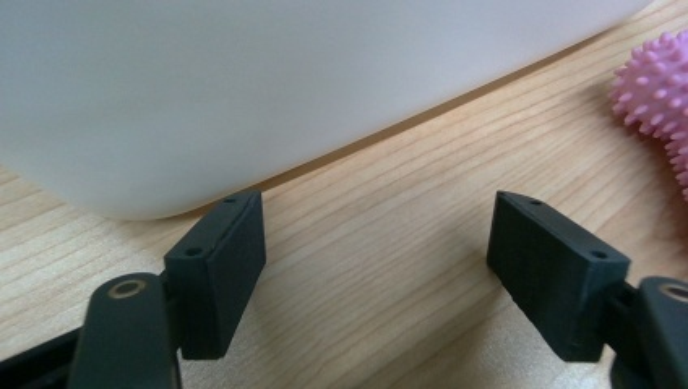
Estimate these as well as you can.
distance from the bin wall at (284, 83) to point (641, 213) is roughly 4.7 inches
The camera is separated from the bin wall at (284, 83) by 3.2 inches.
In this image, the depth of point (210, 119) is roughly 3.1 inches.
The distance from the camera to point (213, 149) is 3.5 inches.
In the real scene, point (127, 78) and point (213, 149) are separated by 1.1 inches, point to point.
The distance separating point (210, 119) and point (325, 46) is roughly 1.2 inches.
